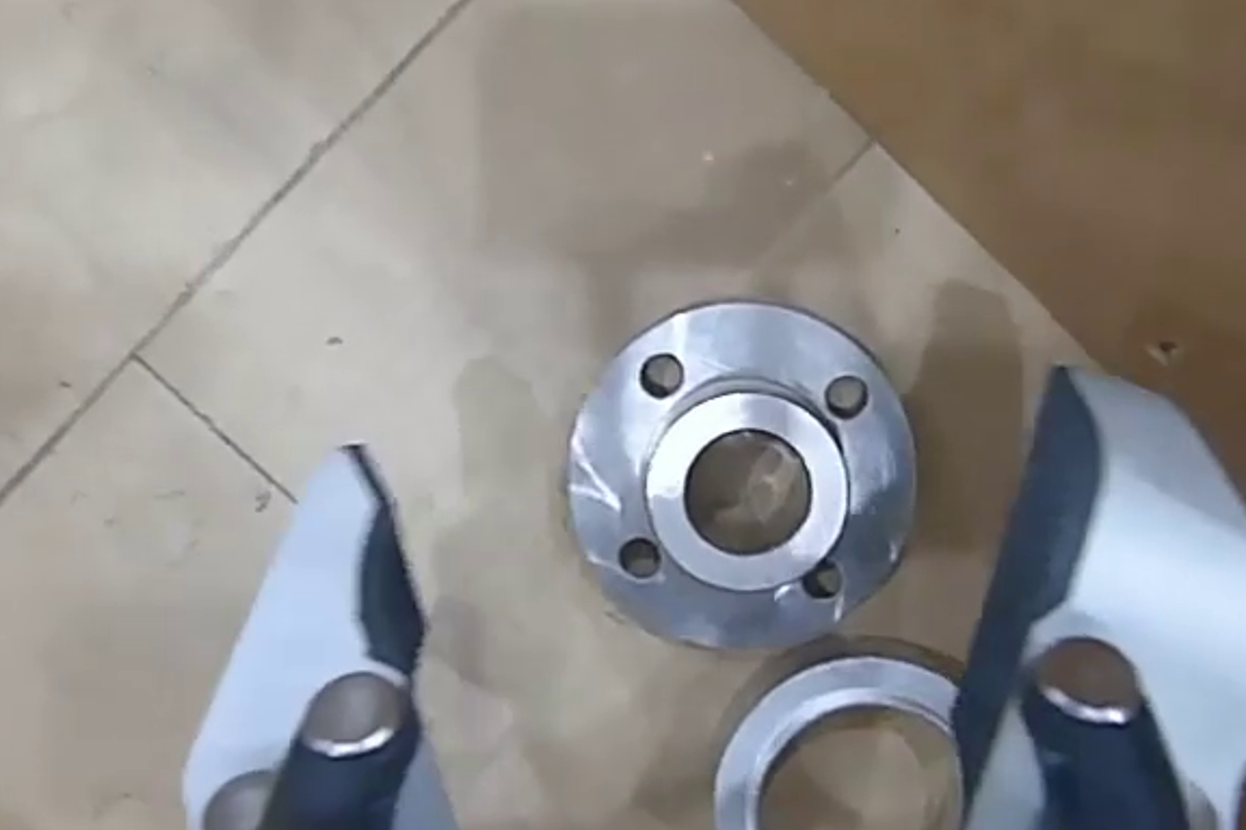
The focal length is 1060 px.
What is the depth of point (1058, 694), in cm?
8.1
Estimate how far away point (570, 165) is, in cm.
17.5
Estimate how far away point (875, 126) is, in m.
0.171
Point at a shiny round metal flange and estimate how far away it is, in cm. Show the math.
Position in the image: (740, 476)
Edges: (732, 648), (750, 302)
Apparent size = √((750 − 732)² + (648 − 302)²) = 346 px
Physical size ≈ 5.8 cm
Depth = focal length × physical size ÷ apparent size = 1060 × 5.8 ÷ 346 = 17.8 cm
